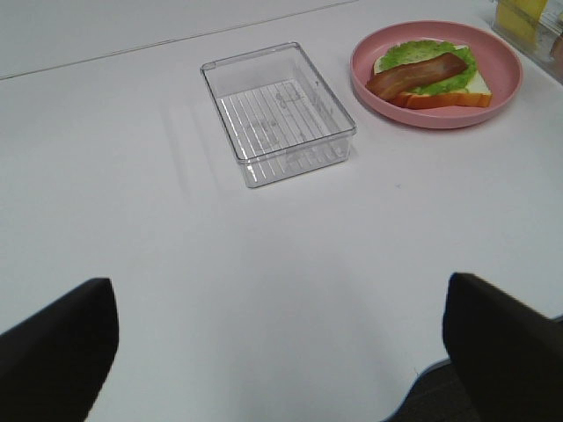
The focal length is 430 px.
- so is the plate @ [440, 119] left of the tool tip or what
Reply YES or NO.
- NO
- Given the gripper's current pointing direction, how far ahead of the fingertips is the plate @ [440, 119]? A rough figure will do. Write numbers in words.
- thirty-nine centimetres
